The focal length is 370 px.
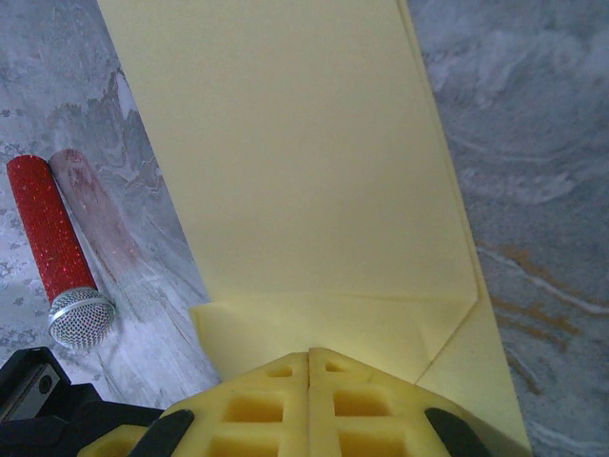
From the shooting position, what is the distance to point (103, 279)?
0.348m

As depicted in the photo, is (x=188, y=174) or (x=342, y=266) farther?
(x=188, y=174)

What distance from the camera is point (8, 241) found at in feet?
1.844

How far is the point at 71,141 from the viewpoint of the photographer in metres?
0.272

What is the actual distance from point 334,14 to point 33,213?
401 millimetres

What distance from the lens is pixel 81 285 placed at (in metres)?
0.328

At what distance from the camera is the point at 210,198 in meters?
0.115

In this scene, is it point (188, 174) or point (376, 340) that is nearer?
point (376, 340)

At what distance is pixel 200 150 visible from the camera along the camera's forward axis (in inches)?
4.35

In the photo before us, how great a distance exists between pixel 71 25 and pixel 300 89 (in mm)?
179

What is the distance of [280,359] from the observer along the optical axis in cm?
8.5

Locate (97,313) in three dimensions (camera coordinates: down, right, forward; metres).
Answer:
(0.073, -0.178, 0.315)

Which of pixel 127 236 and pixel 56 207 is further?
pixel 56 207

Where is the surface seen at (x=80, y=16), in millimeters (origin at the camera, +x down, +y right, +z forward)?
(-98, -104, 169)

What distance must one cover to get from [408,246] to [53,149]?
403 mm

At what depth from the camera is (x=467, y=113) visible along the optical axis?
4.9cm

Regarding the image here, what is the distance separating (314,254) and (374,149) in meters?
0.030

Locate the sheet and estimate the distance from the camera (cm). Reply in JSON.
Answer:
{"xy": [285, 143], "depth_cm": 7.9}
